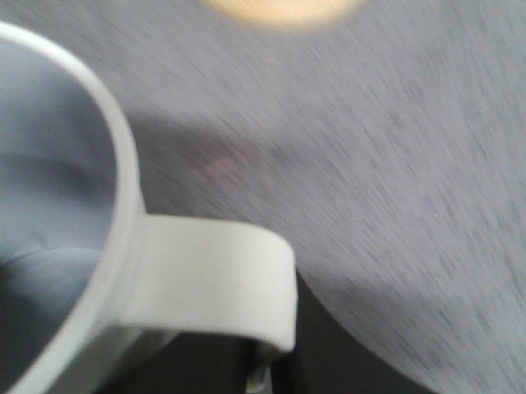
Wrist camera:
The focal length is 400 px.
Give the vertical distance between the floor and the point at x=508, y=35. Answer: about 0 cm
